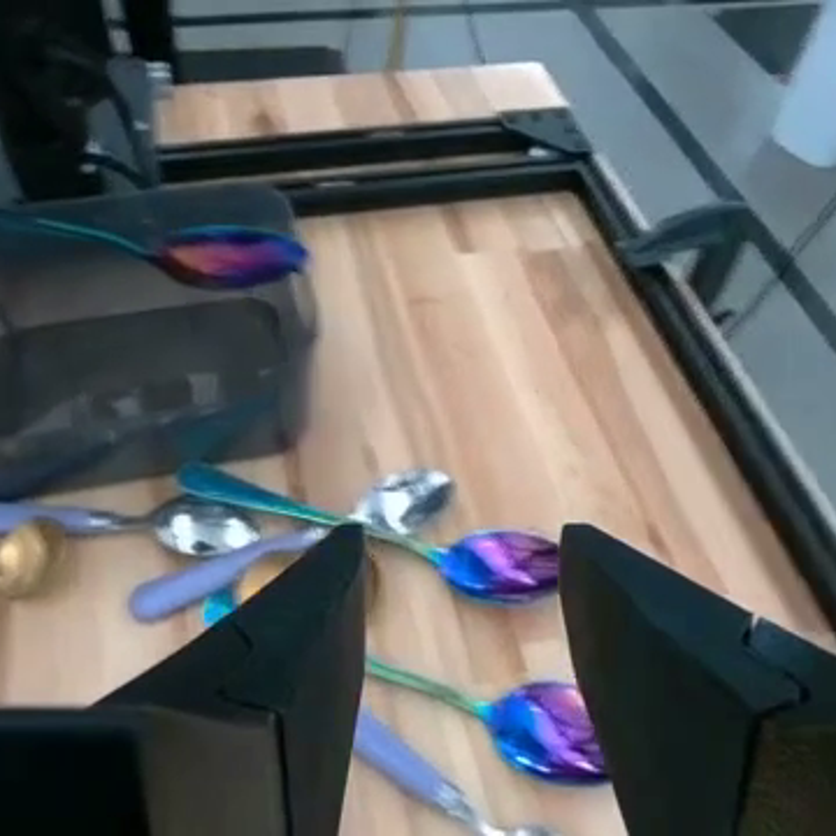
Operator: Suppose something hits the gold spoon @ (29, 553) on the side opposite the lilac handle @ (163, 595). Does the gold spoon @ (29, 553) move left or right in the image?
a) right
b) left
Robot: a
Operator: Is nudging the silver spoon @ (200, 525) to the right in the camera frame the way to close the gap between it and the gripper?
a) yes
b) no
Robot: a
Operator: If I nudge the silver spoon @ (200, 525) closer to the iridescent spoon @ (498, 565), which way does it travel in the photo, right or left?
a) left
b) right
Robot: b
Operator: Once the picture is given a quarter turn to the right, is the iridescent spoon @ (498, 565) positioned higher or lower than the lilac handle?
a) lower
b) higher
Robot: a
